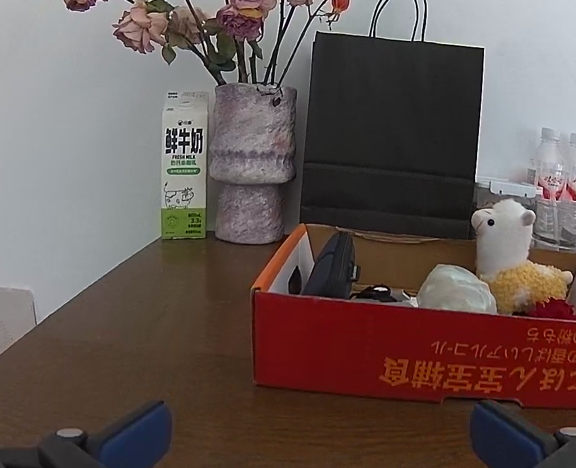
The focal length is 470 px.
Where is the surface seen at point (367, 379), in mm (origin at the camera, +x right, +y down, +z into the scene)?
(53, 97, 300)

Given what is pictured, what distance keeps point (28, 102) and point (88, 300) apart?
582 mm

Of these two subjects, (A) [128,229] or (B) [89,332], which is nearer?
(B) [89,332]

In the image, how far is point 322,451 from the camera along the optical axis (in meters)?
0.25

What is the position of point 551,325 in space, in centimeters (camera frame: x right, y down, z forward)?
(17.0, 5.6, 26.6)

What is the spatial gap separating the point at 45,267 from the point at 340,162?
64.2 cm

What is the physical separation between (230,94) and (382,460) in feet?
1.83

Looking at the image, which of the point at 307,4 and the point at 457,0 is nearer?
the point at 307,4

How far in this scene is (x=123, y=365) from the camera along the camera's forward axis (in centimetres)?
33.8

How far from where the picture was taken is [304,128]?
0.75 m

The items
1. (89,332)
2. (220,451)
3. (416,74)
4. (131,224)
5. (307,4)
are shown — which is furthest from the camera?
(131,224)

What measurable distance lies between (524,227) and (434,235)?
0.25 meters

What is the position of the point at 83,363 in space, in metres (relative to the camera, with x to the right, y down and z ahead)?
(-0.163, 0.098, 0.336)

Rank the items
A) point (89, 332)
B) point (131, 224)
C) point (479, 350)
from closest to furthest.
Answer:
point (479, 350), point (89, 332), point (131, 224)

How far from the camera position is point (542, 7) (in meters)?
0.69

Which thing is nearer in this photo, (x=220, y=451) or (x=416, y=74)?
(x=220, y=451)

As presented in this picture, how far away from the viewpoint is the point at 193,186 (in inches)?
28.59

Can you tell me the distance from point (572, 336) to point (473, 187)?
1.388 feet

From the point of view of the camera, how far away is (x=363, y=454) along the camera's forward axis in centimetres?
24.6

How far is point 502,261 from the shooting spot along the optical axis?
0.44m

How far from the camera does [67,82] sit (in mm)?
807

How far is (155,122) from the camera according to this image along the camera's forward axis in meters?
0.81

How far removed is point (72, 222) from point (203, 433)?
0.72m
